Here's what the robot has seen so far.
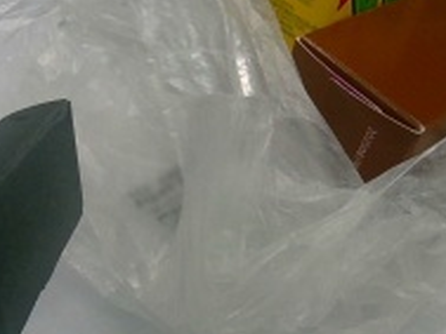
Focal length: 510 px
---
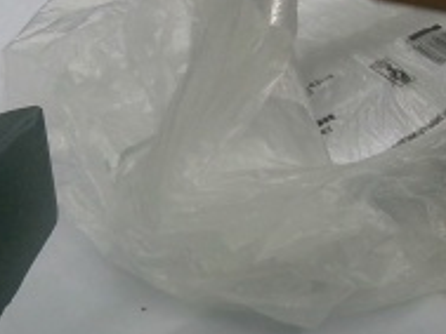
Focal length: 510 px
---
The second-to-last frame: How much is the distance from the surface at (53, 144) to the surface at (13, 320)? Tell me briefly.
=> I get 30 millimetres.
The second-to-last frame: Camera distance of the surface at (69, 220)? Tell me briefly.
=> 99 millimetres, roughly.
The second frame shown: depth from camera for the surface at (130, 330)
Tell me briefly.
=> It's about 162 millimetres away.
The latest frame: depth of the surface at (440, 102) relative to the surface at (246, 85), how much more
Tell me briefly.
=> Around 102 millimetres, I think.
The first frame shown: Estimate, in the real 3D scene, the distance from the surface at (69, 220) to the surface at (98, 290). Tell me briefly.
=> It comes to 58 millimetres.
